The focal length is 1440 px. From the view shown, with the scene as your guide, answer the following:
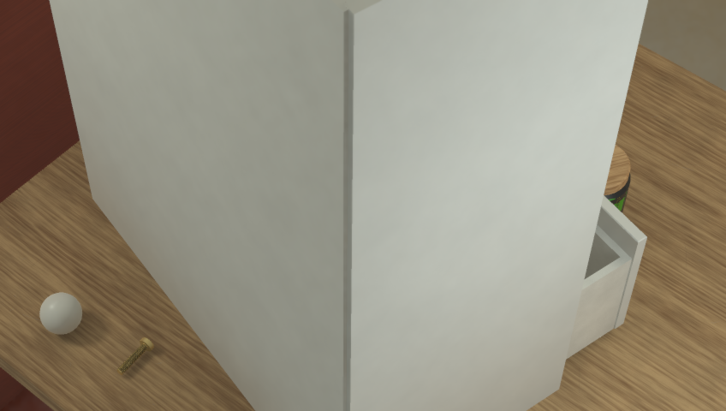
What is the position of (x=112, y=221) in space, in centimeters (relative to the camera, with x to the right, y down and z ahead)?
(-27.3, 1.7, 156.5)

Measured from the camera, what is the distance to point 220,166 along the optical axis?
45.62 inches

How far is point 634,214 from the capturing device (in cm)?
159.0

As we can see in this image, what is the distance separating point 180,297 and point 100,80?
25.6cm

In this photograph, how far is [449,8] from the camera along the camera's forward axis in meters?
0.885

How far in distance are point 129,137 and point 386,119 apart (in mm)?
482

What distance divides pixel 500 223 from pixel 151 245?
18.62 inches

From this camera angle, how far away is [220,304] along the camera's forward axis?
135.4 centimetres

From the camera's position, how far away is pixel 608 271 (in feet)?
4.517

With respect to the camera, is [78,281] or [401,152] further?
[78,281]

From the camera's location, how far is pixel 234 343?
1.379 m

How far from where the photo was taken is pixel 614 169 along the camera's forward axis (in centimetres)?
150.6

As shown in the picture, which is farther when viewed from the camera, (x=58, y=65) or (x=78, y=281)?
(x=58, y=65)

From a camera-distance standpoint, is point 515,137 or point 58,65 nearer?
point 515,137

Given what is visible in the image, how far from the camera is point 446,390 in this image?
127.9cm

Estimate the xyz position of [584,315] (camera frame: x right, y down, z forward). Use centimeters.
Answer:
(21.7, 10.8, 141.0)

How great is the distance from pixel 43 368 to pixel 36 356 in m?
0.017
